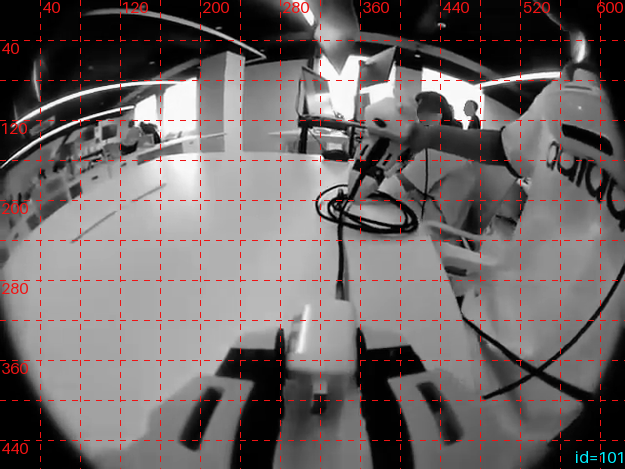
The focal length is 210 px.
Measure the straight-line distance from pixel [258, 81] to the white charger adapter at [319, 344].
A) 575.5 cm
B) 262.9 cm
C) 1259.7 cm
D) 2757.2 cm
A

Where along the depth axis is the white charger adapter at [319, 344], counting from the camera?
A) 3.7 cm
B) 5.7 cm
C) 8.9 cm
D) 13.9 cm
C

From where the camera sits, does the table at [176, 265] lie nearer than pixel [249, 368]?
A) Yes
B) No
B

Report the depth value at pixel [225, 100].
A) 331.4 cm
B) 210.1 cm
A

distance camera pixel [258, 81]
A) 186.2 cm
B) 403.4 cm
B

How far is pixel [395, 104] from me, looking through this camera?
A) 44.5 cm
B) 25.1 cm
B

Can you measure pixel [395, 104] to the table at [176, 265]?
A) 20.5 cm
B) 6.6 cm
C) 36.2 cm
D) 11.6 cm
C

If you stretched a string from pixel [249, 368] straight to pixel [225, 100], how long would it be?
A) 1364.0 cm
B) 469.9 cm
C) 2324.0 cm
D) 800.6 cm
B

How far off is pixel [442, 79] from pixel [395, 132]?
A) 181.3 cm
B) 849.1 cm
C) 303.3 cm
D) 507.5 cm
D

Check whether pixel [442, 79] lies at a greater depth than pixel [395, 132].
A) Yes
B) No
A

